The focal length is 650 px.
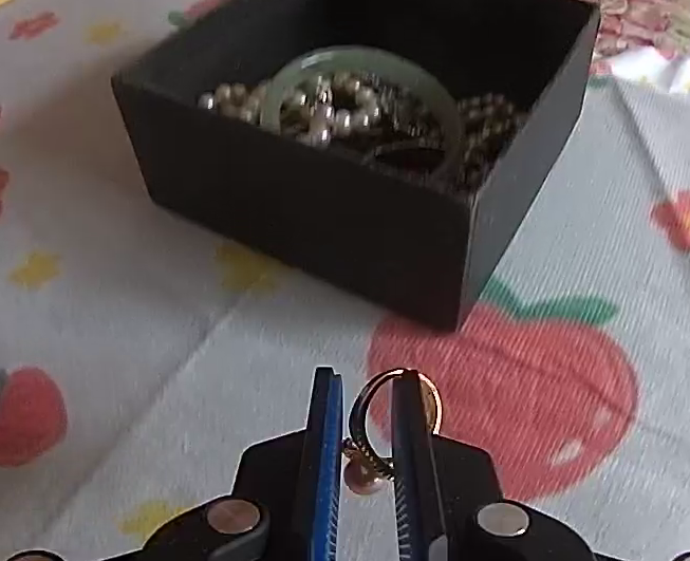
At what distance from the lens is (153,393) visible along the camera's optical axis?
0.606 ft

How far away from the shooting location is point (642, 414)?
0.170 m

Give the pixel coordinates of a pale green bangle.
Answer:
[360, 95]

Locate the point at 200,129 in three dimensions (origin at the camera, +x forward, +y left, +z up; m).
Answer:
(0.186, 0.043, 0.044)

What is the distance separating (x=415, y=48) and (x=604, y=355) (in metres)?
0.152

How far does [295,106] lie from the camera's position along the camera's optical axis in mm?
218

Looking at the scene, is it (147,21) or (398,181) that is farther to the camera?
(147,21)

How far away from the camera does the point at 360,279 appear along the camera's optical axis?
0.640 ft

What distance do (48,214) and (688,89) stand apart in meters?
0.769

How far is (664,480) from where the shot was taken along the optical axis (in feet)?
0.513

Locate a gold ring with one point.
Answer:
(365, 471)

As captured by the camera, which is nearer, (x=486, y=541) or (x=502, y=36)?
(x=486, y=541)

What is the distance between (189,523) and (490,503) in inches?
1.58

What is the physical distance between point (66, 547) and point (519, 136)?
16.4 centimetres

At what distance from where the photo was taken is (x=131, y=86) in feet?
0.626

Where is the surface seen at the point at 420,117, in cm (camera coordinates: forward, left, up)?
(22.9, -2.7, 5.9)

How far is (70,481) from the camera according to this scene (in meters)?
0.166

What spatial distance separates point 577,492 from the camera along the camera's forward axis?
0.515 ft

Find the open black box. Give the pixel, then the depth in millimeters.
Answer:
(360, 195), 168 millimeters

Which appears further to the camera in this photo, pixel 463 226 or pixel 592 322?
pixel 592 322
